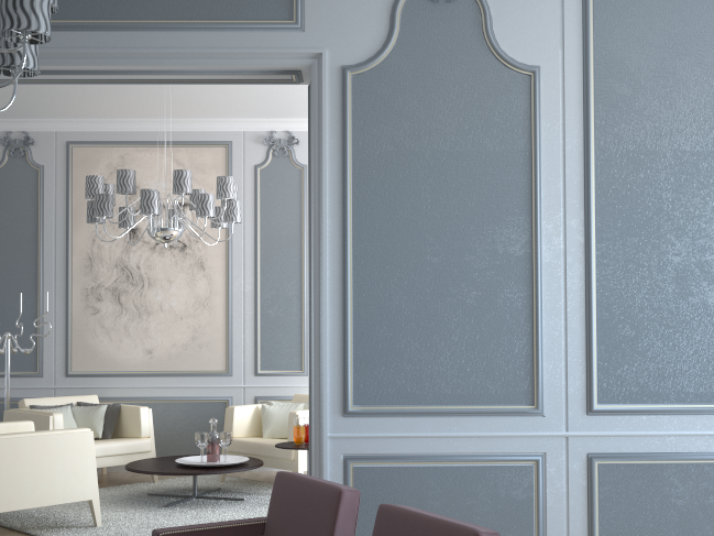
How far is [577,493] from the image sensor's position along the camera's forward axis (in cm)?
395

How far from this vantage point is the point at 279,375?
760 cm

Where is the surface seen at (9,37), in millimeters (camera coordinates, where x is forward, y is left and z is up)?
(2384, 837, 553)

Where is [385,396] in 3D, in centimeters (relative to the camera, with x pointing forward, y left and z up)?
(398, -12, -53)

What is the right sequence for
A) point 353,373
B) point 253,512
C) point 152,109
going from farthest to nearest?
point 152,109, point 253,512, point 353,373

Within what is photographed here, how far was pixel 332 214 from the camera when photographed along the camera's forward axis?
4.02 meters

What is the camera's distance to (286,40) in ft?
13.4

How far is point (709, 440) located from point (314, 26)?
7.74 ft

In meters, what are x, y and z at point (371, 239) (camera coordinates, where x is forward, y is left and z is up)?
(4.02, -0.06, 0.12)

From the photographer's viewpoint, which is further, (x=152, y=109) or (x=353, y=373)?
(x=152, y=109)

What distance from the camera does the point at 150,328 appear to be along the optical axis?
7.63m

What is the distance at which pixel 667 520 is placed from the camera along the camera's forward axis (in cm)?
395

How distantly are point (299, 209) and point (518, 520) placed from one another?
4.18 meters

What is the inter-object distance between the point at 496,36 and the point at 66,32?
177cm

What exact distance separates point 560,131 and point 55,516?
12.0 feet

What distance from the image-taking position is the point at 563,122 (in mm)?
4058

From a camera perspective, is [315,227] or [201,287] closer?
[315,227]

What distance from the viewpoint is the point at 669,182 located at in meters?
4.04

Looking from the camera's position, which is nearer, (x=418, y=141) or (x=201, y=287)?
(x=418, y=141)

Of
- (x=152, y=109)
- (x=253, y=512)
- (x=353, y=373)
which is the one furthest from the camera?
(x=152, y=109)

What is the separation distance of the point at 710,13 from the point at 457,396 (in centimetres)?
191

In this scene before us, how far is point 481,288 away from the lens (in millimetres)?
4006

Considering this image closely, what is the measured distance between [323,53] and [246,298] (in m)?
3.83
